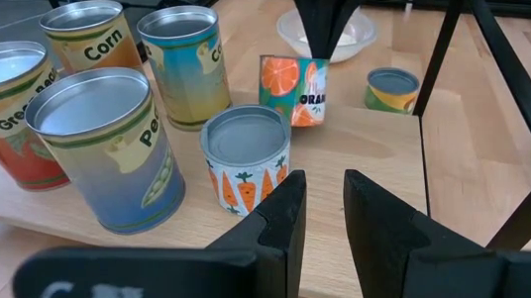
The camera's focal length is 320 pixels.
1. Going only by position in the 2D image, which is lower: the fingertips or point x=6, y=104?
The fingertips.
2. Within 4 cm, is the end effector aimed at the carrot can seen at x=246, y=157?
No.
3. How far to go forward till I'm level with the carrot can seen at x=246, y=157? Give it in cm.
9.9 cm.
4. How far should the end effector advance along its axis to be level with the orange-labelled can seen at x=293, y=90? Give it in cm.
16.1 cm.
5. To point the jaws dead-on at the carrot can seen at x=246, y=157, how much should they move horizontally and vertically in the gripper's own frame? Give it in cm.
Left: 4.2 cm, down: 3.8 cm.
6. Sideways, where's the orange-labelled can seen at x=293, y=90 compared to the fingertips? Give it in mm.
Left: 10 mm.
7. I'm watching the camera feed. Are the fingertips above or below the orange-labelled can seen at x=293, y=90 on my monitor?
Below.
